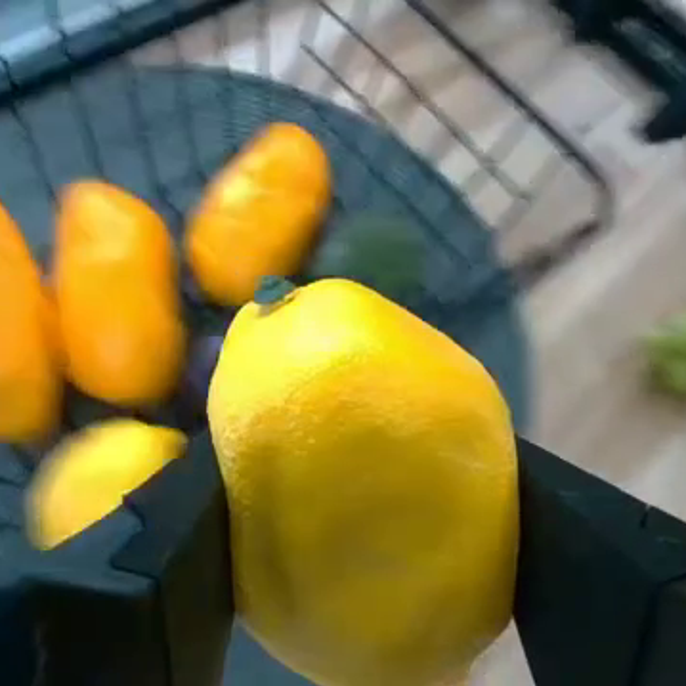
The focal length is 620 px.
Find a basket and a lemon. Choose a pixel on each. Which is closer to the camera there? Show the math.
Basket: pixel (117, 92), depth ≈ 38.5 cm
Lemon: pixel (121, 450), depth ≈ 25.5 cm
Comparison: 25.5 < 38.5
Closer: lemon
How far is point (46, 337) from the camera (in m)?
0.271
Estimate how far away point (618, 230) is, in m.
0.424
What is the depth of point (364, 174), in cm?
39.5
